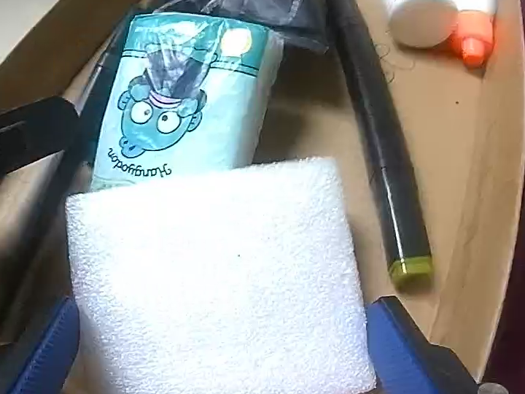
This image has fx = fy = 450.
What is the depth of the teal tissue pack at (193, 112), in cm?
15.5
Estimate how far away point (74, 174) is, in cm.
18.0
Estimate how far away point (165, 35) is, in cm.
14.9
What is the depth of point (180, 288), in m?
0.12
